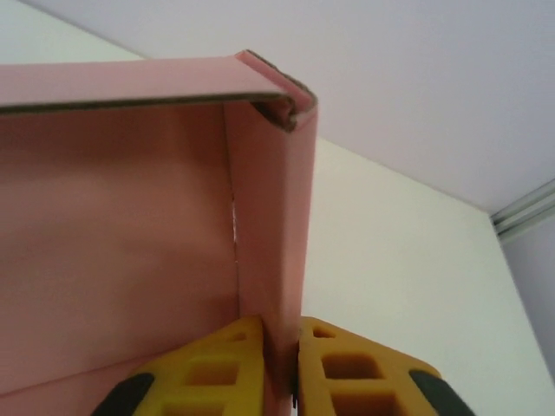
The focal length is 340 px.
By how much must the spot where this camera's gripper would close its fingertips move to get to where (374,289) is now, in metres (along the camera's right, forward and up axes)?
(0.108, 0.294, -0.059)

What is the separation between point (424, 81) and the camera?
0.418m

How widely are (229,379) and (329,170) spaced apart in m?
0.418

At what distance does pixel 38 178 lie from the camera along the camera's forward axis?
0.096 m

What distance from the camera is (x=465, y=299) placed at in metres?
0.454

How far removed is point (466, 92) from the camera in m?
0.422

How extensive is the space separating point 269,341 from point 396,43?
395mm

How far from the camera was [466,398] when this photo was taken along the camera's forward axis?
36.3 centimetres

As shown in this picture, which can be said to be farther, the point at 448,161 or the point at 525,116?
the point at 448,161

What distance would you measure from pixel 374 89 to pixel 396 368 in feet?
1.389

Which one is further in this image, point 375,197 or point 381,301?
point 375,197

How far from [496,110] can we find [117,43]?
0.492 metres

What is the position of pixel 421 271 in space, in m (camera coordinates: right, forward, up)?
(0.188, 0.444, -0.085)

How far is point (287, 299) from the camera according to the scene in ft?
0.235

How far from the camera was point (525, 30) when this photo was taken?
357 millimetres

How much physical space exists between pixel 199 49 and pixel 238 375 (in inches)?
16.92

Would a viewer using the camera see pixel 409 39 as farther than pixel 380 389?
Yes

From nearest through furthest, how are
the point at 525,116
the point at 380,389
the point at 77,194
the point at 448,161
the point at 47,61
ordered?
1. the point at 380,389
2. the point at 77,194
3. the point at 47,61
4. the point at 525,116
5. the point at 448,161

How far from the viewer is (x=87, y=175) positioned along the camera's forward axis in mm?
99

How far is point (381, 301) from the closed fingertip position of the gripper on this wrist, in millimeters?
320

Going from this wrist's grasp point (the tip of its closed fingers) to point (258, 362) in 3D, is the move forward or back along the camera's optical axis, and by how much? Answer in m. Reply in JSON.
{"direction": "back", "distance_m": 0.024}

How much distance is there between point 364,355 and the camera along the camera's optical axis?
0.234 feet

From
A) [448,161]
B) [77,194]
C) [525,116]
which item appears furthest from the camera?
[448,161]

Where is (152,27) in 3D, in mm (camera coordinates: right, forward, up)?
(-151, 400, 215)

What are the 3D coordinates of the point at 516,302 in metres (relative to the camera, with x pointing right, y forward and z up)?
(0.359, 0.507, -0.143)

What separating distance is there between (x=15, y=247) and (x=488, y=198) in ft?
2.100

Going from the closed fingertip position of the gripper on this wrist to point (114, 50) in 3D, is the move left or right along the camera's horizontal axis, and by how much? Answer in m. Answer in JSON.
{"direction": "left", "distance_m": 0.199}
